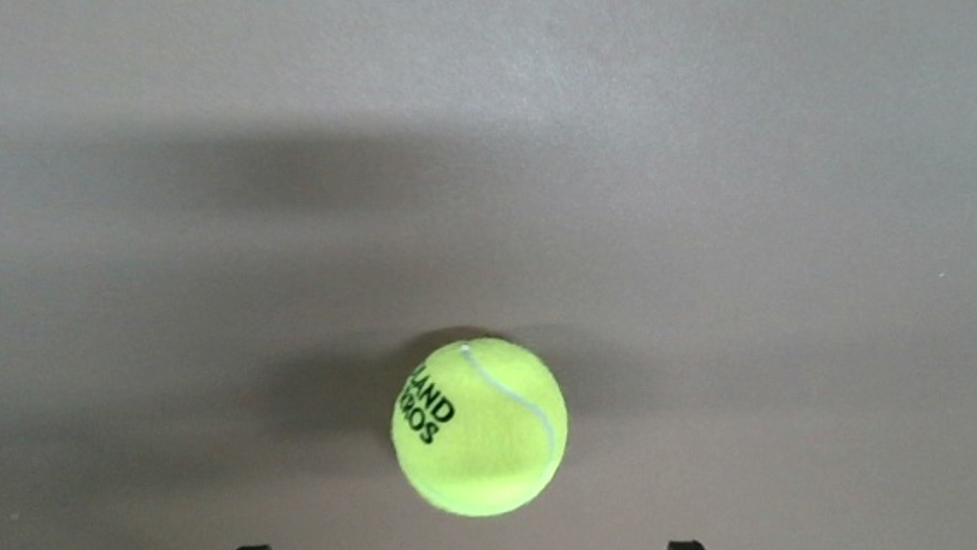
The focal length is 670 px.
**Question:** Is the tennis ball's width under 4 in? Write 1 for yes and 0 for no.
**Answer:** 1

**Question:** Could you estimate how far the tennis ball is from the camera in inches?
**Answer:** 9.2 in

